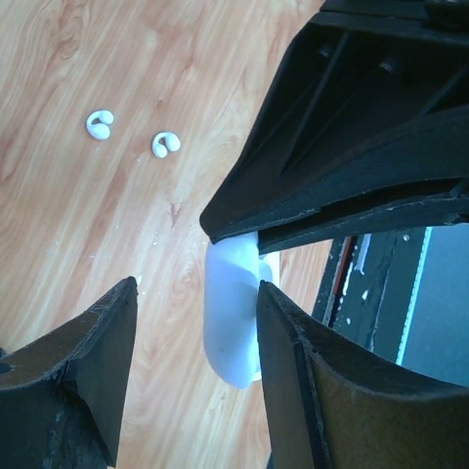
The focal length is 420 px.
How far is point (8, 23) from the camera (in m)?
0.365
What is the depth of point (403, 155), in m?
0.098
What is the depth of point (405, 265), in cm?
57.1
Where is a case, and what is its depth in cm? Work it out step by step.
Position in the image: (230, 318)
Opposite edges: (239, 389), (242, 235)
Span in the image = √((242 − 239)² + (389 − 235)²) = 154 px
Real span ≈ 5.7 cm
Distance = focal length × real span / span in the image = 420 × 5.7 / 154 = 15.5 cm
